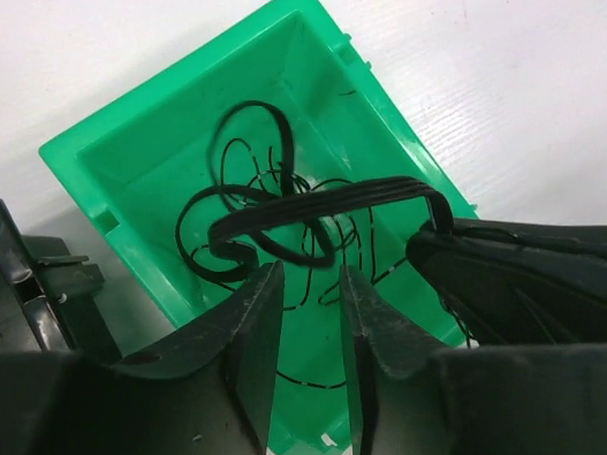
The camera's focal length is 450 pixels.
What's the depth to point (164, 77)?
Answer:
17.5 cm
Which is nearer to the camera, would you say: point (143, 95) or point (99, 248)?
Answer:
point (143, 95)
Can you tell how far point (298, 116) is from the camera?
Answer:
24.4 cm
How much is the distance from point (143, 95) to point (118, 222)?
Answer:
4.9 cm
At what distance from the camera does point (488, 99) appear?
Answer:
27.0 cm
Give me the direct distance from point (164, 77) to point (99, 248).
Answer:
10.7 cm
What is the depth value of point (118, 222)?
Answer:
16.9 cm
